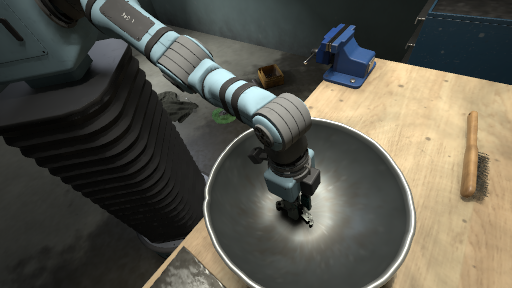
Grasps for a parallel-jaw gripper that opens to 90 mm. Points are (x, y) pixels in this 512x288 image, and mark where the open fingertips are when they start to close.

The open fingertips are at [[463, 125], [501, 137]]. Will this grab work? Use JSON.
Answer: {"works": false, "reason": "off_balance"}

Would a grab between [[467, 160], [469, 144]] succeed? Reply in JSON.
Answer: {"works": false, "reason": "too_narrow"}

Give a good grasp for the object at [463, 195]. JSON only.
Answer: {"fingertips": [[451, 149], [499, 163]]}

